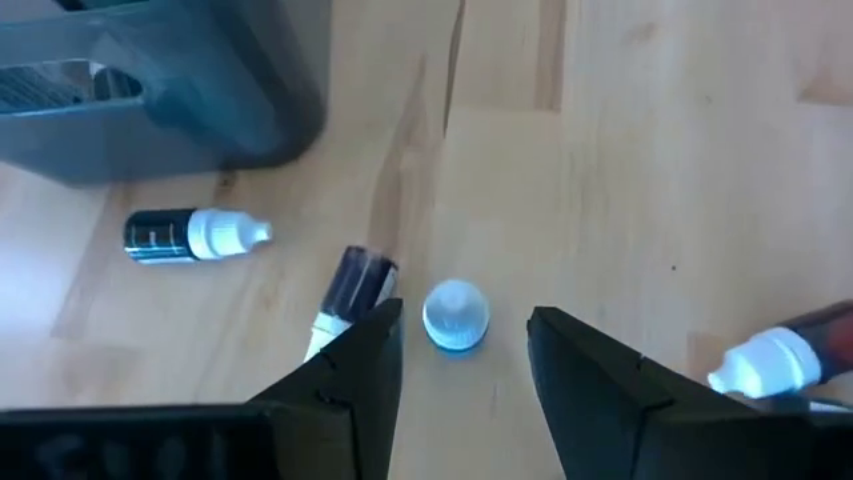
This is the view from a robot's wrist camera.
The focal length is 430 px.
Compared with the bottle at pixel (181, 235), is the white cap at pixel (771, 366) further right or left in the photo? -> right
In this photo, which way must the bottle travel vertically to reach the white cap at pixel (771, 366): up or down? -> down
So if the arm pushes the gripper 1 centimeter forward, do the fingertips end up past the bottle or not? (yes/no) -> No.
